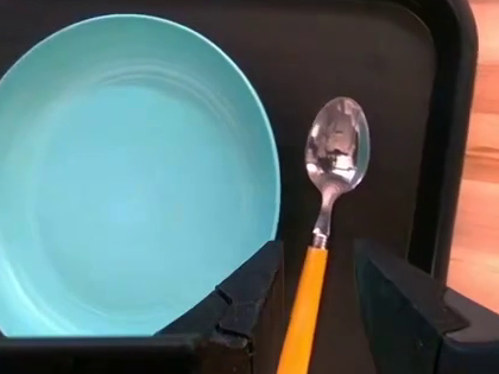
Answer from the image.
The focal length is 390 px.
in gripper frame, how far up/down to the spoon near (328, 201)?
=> The gripper's vertical error to the spoon near (328, 201), expressed in its own frame, is 4.2cm down.
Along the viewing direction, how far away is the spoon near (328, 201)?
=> In this image, the depth of the spoon near (328, 201) is roughly 26.0cm.
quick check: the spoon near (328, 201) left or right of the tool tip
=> Aligning the TCP with the spoon near (328, 201) requires a shift to the right.
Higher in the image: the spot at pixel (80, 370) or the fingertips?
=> The fingertips are higher in the image.
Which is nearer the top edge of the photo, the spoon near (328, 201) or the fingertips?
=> The spoon near (328, 201) is closer to the top edge than the fingertips.
